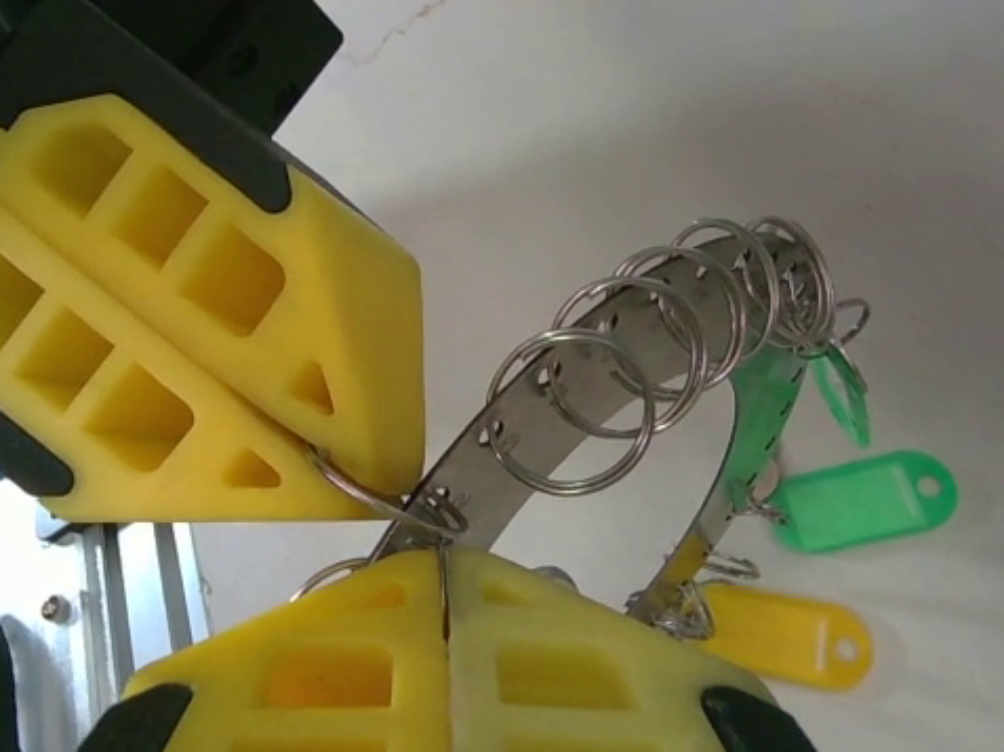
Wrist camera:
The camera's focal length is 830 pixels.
Q: Is the yellow tag @ x=792, y=637 narrow enough to fit in the gripper, which opens to 10 mm?
A: No
Q: what sideways direction should the green tag @ x=861, y=500 move in to be centred in the image horizontally?
A: left
Q: Measured from the camera's view, what's the offset of the green tag @ x=861, y=500 from the yellow tag @ x=792, y=637 in left/right, up/down and forward/back? I need it in millimetres. Positive means right and up and forward.
A: +21, +36, +5
